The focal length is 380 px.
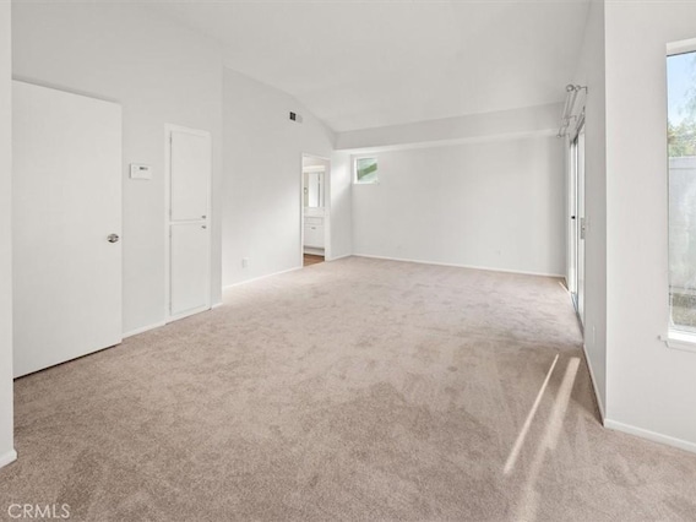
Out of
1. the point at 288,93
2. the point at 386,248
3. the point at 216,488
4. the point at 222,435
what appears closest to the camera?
the point at 216,488

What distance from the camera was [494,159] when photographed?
6.97m

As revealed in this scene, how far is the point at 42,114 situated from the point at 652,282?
4003 mm

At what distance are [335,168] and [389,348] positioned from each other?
5.61 metres

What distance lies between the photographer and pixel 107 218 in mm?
3141

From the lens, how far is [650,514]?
4.93 feet

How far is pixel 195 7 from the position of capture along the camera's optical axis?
12.0 ft

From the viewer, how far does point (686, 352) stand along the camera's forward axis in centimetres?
189

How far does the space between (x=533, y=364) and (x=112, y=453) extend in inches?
112

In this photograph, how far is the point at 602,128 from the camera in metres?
2.14

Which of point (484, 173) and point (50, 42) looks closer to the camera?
point (50, 42)

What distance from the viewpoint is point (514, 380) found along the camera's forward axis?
2694 mm

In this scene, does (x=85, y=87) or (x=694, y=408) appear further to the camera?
(x=85, y=87)

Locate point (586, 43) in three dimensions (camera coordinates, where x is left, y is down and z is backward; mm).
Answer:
(-2094, -1914, -3356)

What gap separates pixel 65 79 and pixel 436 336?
3.79 metres

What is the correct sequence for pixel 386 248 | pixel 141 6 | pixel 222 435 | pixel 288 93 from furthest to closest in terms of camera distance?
pixel 386 248
pixel 288 93
pixel 141 6
pixel 222 435

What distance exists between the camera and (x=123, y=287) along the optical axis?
344 cm

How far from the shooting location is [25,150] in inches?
102

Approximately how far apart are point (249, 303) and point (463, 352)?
8.91 ft

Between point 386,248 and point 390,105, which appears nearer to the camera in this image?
point 390,105

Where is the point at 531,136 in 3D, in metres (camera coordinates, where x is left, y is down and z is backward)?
(-3.09, -2.10, -6.42)

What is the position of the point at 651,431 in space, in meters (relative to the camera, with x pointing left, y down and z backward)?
(-1.58, 0.89, -2.00)

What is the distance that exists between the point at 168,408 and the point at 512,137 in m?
6.55
